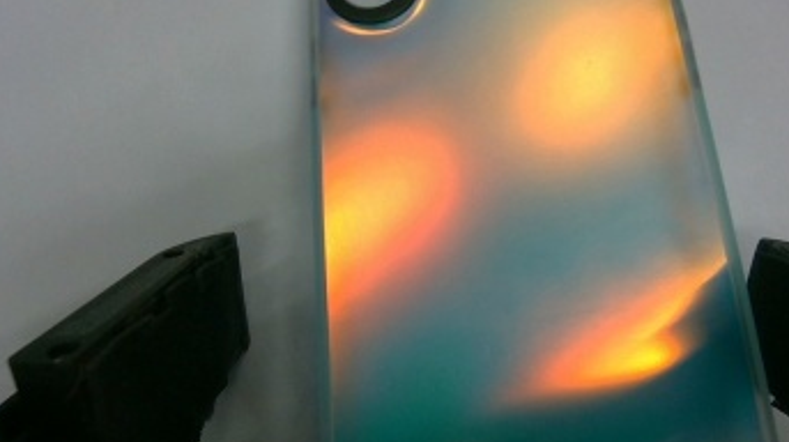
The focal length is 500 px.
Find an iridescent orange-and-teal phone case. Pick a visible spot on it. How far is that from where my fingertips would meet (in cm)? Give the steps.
Where the fingertips would meet: at (486, 270), depth ~ 11.4 cm
Iridescent orange-and-teal phone case: at (532, 247), depth ~ 8.6 cm
Ahead = object depth - fingertip depth = 8.6 - 11.4 = -2.8 cm
Right of the fingertips ~ 0.6 cm
Down from the fingertips ~ -0.6 cm
Total distance = sqrt(ahead**2 + right**2 + down**2) = sqrt((-2.8)**2 + 0.6**2 + (-0.6)**2) = 2.9 cm
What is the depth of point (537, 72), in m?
0.093
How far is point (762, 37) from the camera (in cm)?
10.9
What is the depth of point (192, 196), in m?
0.101
